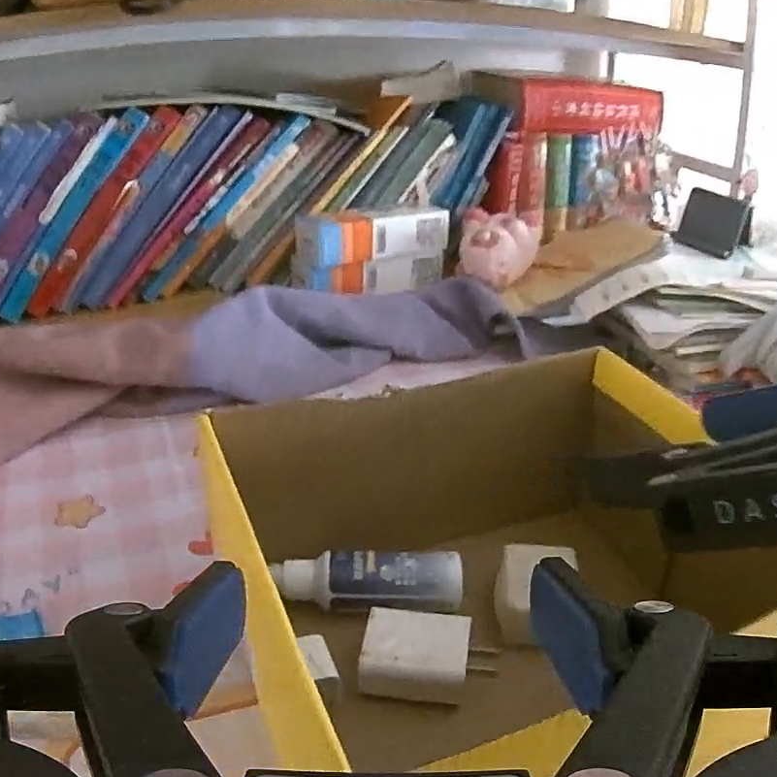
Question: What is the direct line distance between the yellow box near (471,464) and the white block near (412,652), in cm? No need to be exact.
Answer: 13

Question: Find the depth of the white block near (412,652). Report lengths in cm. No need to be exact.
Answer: 33

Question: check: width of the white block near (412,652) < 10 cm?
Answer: yes

